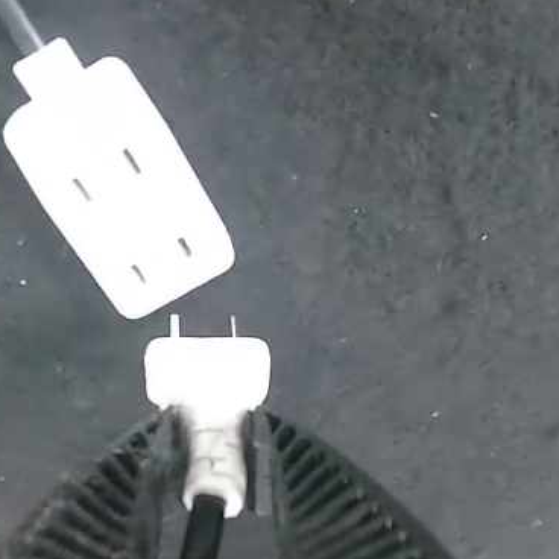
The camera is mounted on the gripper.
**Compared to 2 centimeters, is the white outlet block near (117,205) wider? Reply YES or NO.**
YES.

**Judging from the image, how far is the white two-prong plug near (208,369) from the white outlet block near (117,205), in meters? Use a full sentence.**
As the crow flies, the white two-prong plug near (208,369) to the white outlet block near (117,205) is 0.040 meters.

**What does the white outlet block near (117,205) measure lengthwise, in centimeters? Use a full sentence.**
Lengthwise, the white outlet block near (117,205) comes in at around 5.8 centimeters.

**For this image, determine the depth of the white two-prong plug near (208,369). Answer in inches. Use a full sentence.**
The white two-prong plug near (208,369) sits 5.4 inches from the camera.

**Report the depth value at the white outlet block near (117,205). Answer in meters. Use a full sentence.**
From the lens, the white outlet block near (117,205) is about 0.145 meters away.

